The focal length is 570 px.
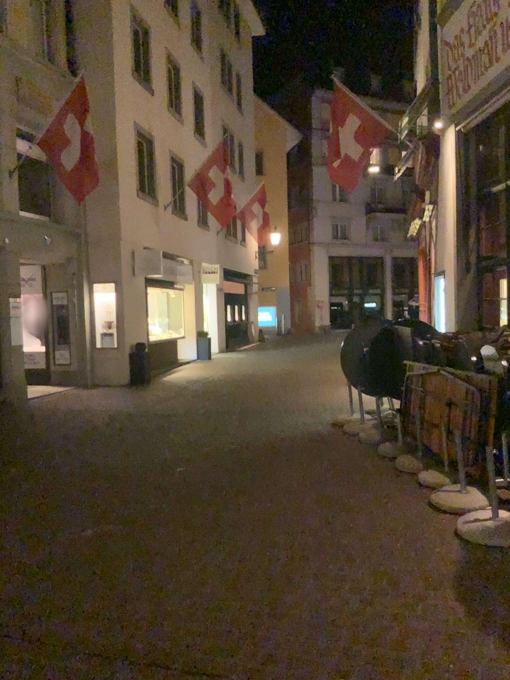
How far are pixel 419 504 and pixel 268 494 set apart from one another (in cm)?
121

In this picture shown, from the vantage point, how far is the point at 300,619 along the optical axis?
277 cm

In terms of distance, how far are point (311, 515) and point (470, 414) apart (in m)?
1.48

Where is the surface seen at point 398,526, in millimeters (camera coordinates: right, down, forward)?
(955, 1278, 3750)

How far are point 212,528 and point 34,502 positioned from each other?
1862 millimetres

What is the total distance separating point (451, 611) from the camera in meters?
2.70

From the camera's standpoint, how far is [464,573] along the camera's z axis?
3041 mm

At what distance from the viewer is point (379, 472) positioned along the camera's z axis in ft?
16.0

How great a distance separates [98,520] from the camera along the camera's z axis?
4.37 metres

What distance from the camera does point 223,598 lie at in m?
3.04

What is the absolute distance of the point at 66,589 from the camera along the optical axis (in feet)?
10.9

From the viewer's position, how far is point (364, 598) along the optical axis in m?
2.90

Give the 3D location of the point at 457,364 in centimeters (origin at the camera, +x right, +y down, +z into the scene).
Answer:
(169, 26, 473)

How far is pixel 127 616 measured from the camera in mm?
2959

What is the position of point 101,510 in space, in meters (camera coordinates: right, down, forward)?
(-1.24, 1.43, 4.59)
